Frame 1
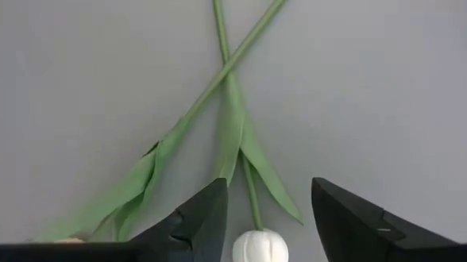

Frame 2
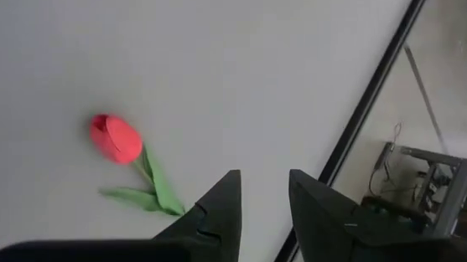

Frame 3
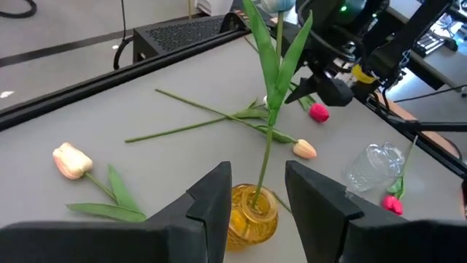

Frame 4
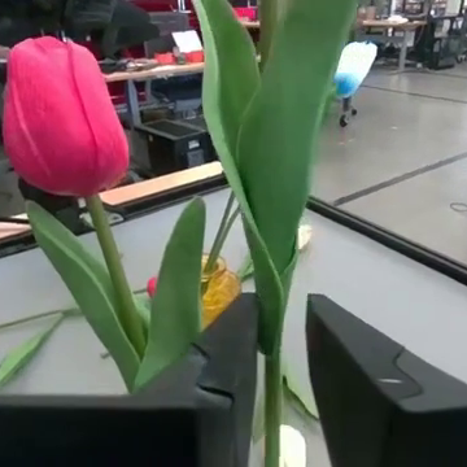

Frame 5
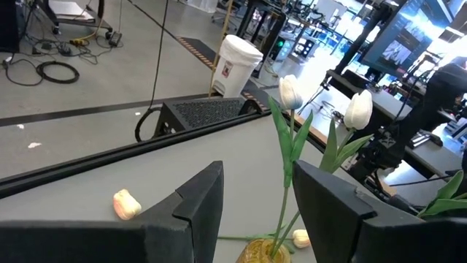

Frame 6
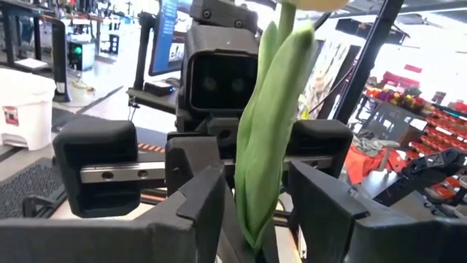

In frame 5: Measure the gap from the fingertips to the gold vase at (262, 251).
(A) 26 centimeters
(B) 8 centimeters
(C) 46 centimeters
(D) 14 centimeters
(A) 26 centimeters
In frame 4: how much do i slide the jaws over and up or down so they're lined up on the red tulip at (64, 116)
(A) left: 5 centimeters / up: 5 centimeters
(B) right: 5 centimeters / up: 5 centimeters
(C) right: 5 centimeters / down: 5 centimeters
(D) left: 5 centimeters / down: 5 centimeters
(A) left: 5 centimeters / up: 5 centimeters
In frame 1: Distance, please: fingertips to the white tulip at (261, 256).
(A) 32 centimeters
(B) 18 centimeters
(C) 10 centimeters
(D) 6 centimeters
(D) 6 centimeters
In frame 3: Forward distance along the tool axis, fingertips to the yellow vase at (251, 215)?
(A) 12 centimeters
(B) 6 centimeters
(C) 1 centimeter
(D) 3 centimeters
(A) 12 centimeters
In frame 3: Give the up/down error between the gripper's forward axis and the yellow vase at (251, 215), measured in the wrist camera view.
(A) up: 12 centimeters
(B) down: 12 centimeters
(B) down: 12 centimeters
